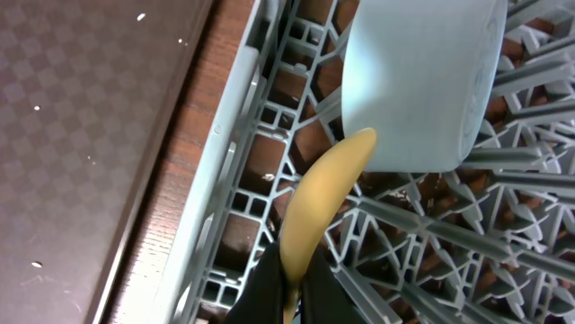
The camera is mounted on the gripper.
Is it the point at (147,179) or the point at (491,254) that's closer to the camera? the point at (491,254)
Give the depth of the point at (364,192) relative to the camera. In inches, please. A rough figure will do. 9 inches
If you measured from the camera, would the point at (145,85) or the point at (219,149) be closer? the point at (219,149)
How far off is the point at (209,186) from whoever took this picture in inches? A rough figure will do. 5 inches
